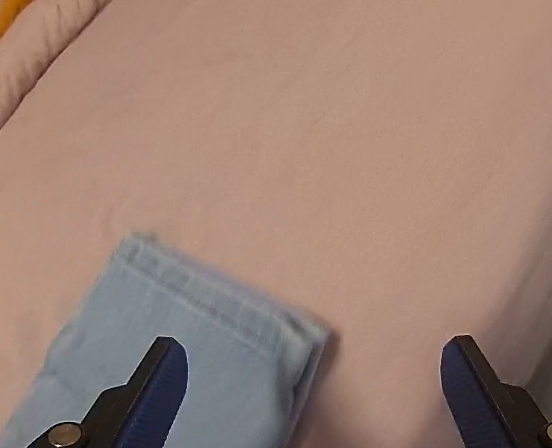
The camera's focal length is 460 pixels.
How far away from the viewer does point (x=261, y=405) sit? 177 millimetres.
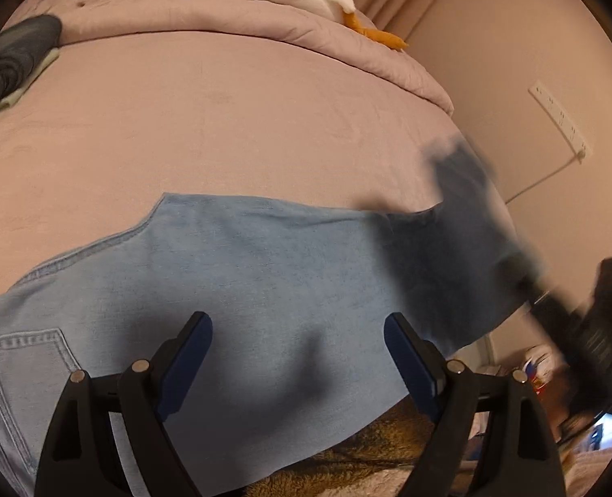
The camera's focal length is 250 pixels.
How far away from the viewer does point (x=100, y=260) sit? 132 millimetres.
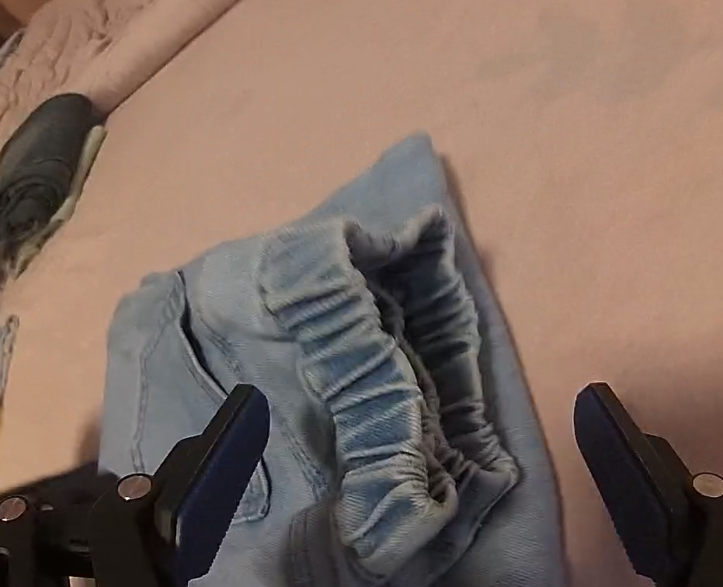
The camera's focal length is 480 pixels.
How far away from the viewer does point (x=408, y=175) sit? 194 millimetres.
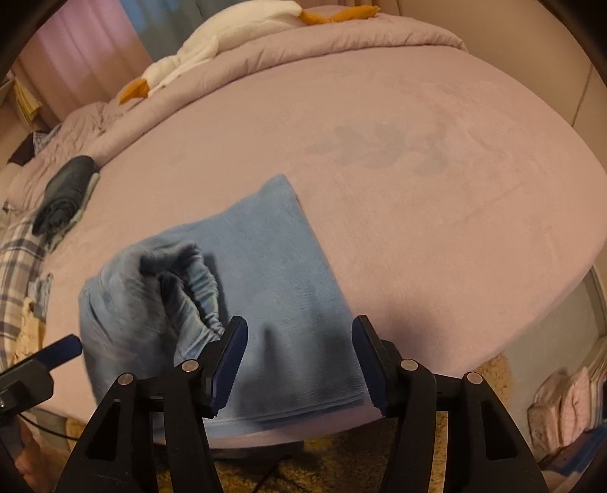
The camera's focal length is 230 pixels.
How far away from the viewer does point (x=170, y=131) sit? 421 millimetres.
